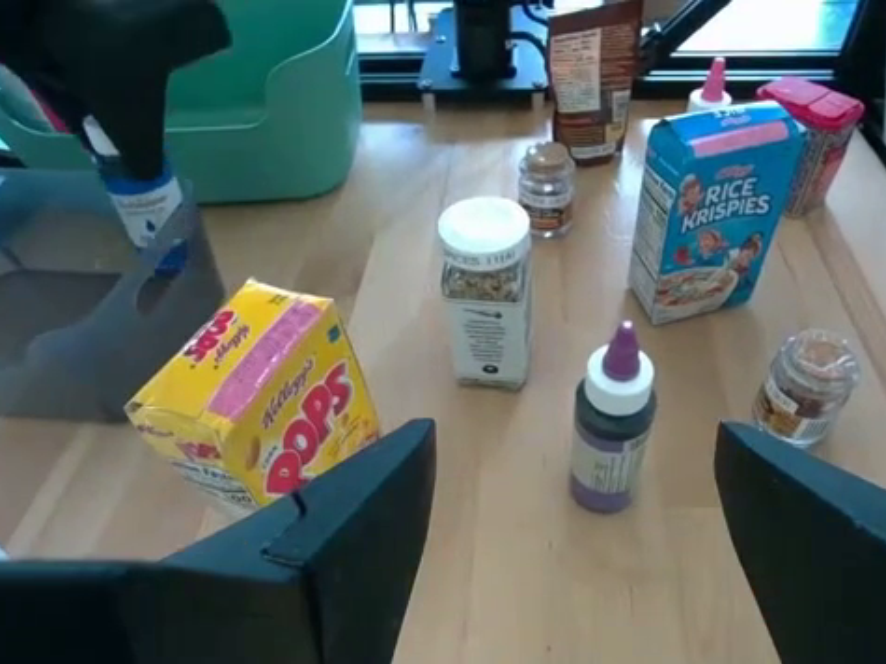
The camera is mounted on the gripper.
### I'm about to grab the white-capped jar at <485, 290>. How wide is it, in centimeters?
4.5 cm.

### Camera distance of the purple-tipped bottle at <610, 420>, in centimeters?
25.3 cm.

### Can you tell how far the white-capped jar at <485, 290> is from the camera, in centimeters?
30.1 cm.

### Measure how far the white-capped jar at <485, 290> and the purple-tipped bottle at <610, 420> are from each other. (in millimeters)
94 mm.

